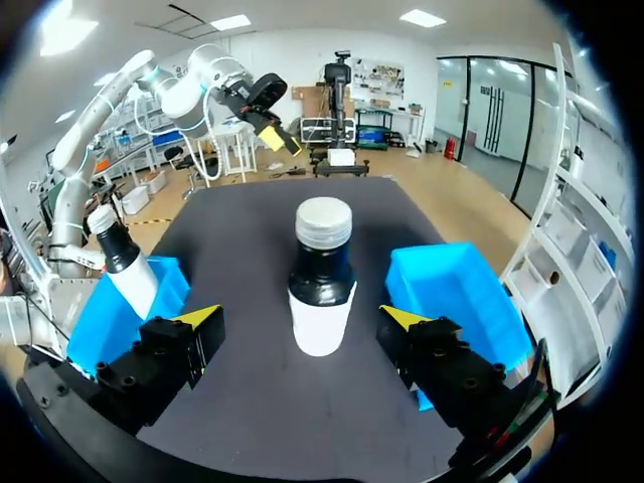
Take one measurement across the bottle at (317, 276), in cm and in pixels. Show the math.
Physical size ~ 5.6 cm
Opposite edges: (290, 276), (354, 276)
Size in pixels = 354 - 290 = 64 px
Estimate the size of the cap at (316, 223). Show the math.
Physical size ~ 3.8 cm
Opposite edges: (296, 223), (351, 223)
Size in pixels = 351 - 296 = 55 px
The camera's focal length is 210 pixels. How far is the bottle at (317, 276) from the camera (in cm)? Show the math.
Depth = focal length * physical size / size in pixels = 210 * 5.6 / 64 = 18.4 cm
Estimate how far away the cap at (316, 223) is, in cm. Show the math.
Depth = focal length * physical size / size in pixels = 210 * 3.8 / 55 = 14.5 cm
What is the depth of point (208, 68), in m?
0.314
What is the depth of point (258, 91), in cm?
31.5
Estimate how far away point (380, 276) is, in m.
0.354
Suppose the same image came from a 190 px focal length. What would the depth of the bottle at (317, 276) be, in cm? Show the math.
Depth = focal length * physical size / size in pixels = 190 * 5.6 / 64 = 16.6 cm
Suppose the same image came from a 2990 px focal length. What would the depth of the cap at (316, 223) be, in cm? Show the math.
Depth = focal length * physical size / size in pixels = 2990 * 3.8 / 55 = 206.6 cm
